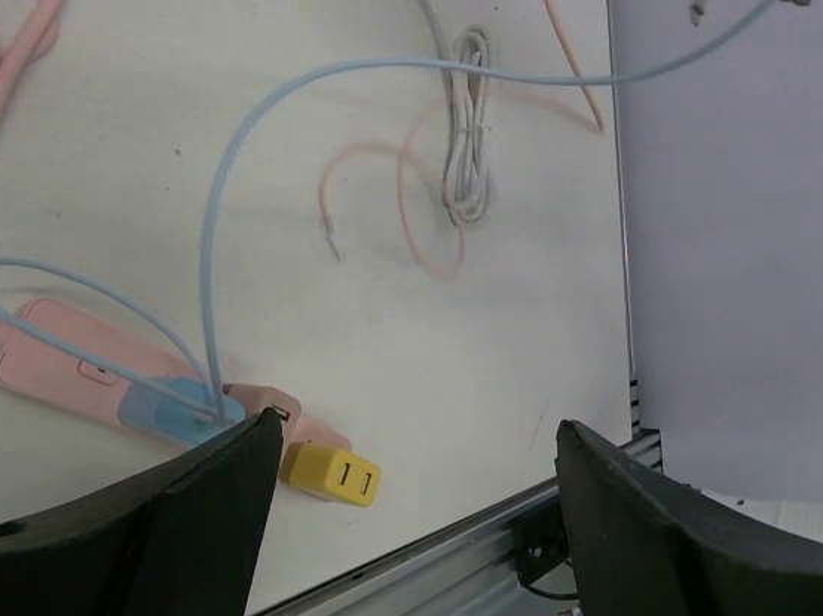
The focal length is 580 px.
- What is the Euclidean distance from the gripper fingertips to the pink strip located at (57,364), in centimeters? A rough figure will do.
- 20 cm.
